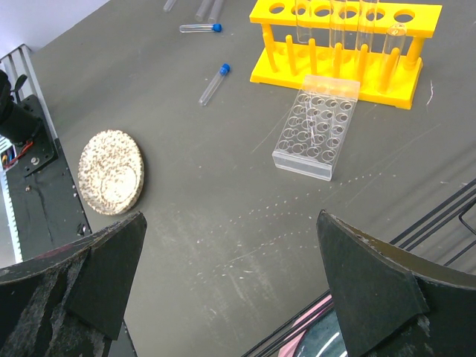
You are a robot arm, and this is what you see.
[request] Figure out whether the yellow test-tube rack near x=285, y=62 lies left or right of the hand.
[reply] right
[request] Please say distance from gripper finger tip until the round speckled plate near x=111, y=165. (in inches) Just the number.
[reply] 15.2
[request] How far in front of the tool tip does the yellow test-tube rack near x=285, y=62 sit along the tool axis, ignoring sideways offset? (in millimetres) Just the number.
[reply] 350
